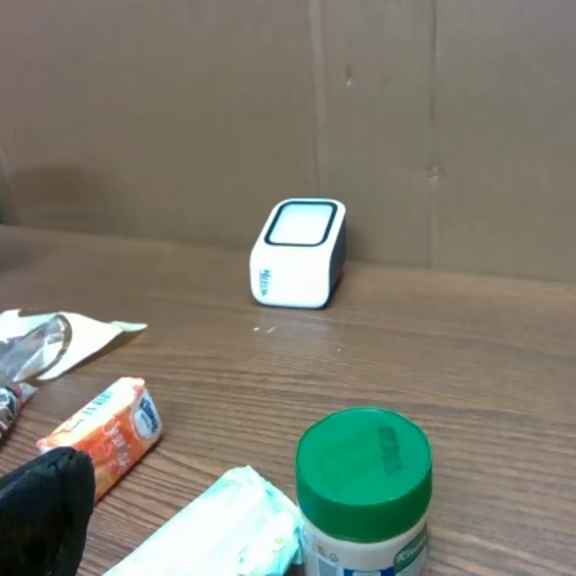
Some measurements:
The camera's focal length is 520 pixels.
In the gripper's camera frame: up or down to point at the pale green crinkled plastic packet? Down, as the camera sees it.
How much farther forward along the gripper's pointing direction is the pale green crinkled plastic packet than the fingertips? Close to 116mm.
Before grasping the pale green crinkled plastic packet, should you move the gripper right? No
